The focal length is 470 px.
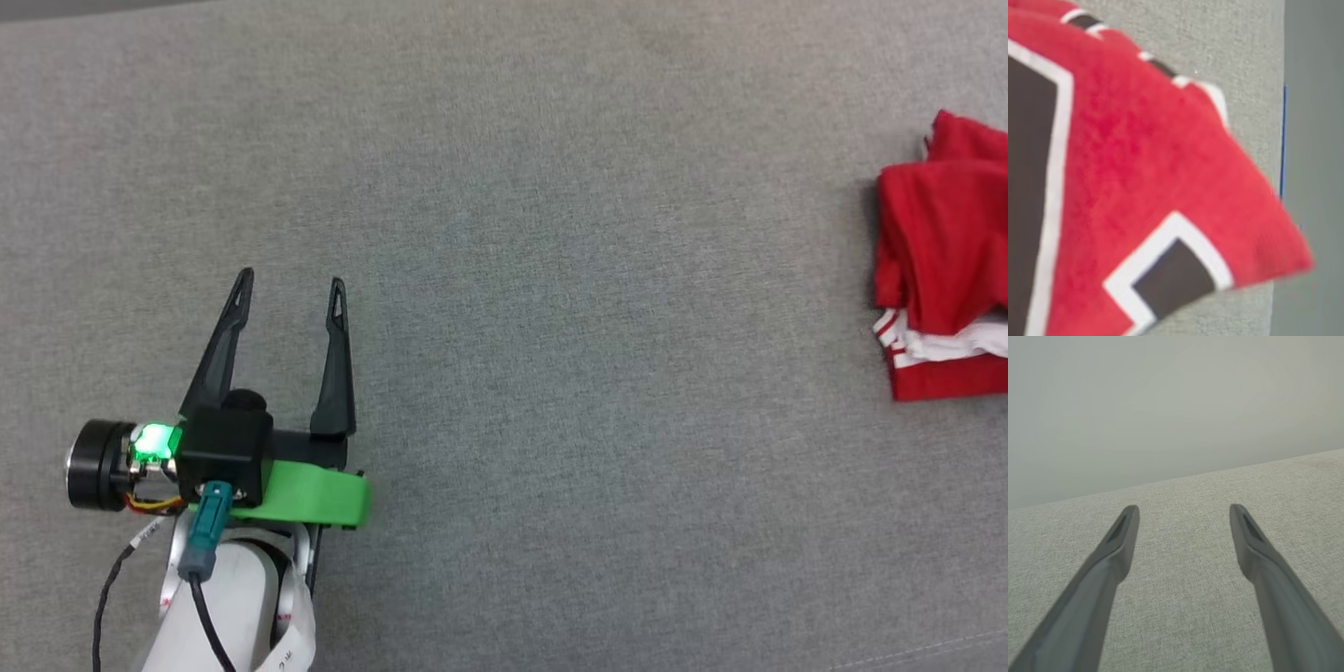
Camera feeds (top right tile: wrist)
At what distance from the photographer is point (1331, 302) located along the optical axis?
38.93 inches

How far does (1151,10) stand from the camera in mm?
255

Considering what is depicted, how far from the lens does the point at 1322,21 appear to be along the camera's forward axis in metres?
1.051

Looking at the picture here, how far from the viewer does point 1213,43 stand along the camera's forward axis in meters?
0.281

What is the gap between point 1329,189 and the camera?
39.84 inches

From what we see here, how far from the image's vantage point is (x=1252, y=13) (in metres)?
0.306

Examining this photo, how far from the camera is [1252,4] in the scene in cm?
30.7

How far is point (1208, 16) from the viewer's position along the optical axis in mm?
280
